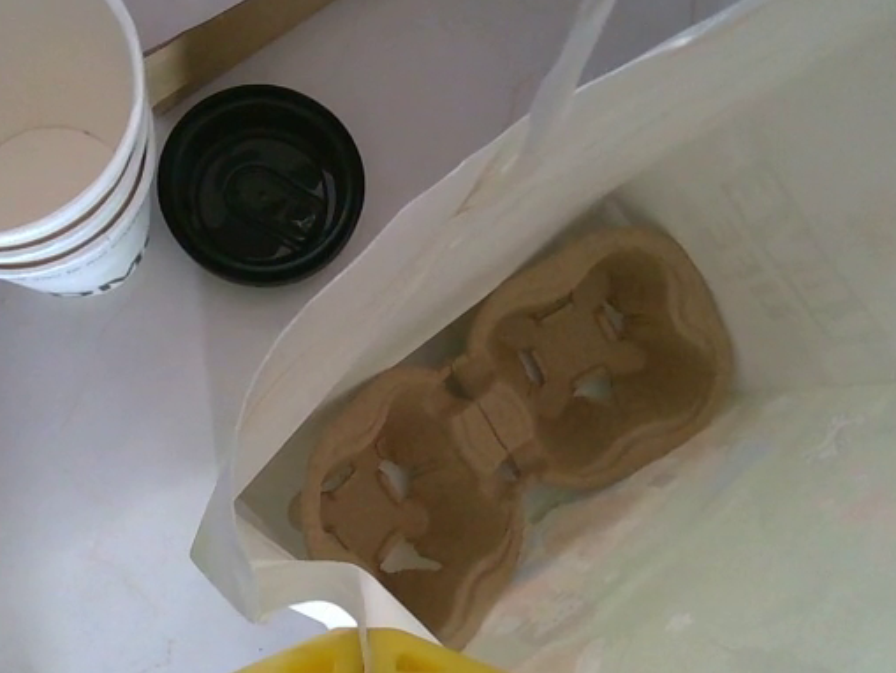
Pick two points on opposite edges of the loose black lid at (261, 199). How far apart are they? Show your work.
Real size ~ 9.0 cm
Edge pixels: (261, 85), (261, 286)
Apparent size = 286 - 85 = 201 px
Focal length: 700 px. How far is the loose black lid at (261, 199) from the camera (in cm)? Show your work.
Depth = focal length * real size / apparent size = 700 * 9.0 / 201 = 31.3 cm
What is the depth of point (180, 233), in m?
0.298
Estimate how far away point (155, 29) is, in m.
0.291
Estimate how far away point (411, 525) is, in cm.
30.2
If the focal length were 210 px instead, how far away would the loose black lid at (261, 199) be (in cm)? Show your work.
Depth = focal length * real size / apparent size = 210 * 9.0 / 201 = 9.4 cm
